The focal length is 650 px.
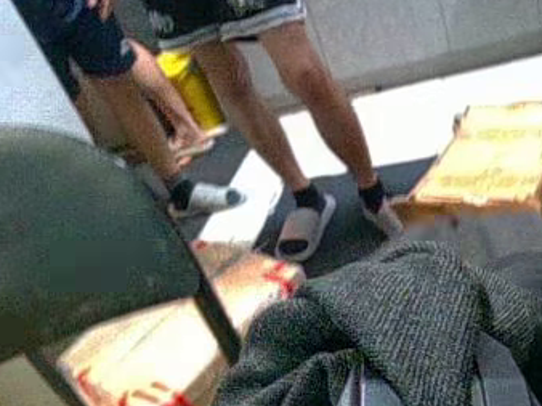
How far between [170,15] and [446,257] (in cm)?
120.5

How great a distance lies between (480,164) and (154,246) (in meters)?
0.797

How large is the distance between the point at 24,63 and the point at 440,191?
74.4 cm

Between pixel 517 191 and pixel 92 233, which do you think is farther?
pixel 517 191

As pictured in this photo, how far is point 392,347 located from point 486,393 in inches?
0.58

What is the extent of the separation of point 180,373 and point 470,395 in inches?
37.91

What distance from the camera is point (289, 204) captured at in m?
1.634

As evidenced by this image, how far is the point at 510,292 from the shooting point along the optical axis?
0.107m

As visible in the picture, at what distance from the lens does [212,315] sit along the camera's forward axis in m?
0.538

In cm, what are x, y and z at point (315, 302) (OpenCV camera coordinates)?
(0.8, 1.7, 10.9)

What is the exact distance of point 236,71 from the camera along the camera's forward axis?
1.354 meters

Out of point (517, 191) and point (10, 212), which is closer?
point (10, 212)

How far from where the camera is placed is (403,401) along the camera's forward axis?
0.083m

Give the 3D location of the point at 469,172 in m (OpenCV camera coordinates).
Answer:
(0.360, -0.057, 1.150)

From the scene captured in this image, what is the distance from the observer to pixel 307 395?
0.102m

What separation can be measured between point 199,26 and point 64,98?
275mm

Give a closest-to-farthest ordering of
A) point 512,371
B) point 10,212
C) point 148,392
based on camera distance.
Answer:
point 512,371, point 10,212, point 148,392

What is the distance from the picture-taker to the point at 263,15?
3.858 ft

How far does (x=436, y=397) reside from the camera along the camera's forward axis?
0.081 meters

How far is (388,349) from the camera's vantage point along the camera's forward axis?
89 mm

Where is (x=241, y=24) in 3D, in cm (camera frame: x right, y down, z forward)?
(-4.9, -31.6, 120.2)

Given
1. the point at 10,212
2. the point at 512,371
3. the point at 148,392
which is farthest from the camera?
the point at 148,392
